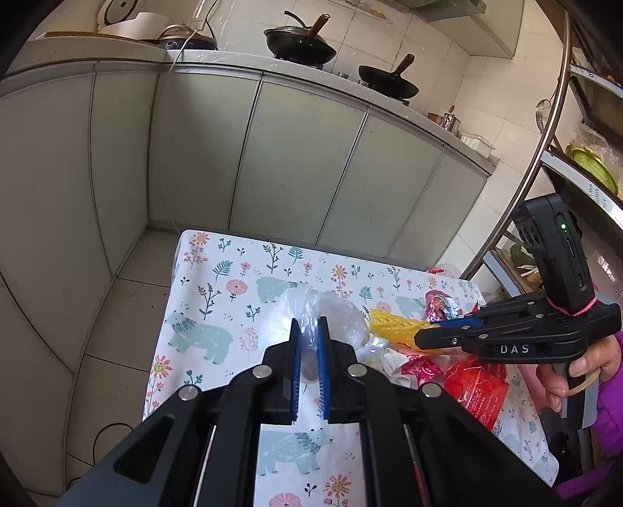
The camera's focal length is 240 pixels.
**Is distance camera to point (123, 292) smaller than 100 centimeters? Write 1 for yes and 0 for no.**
1

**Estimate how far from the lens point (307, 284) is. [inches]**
11.1 inches.

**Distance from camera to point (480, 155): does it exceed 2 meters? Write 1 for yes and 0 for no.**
0

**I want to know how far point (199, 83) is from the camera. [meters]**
0.569 meters.

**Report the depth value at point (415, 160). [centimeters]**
87.2 centimeters.

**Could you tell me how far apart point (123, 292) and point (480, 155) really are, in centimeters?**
161.5 centimeters.

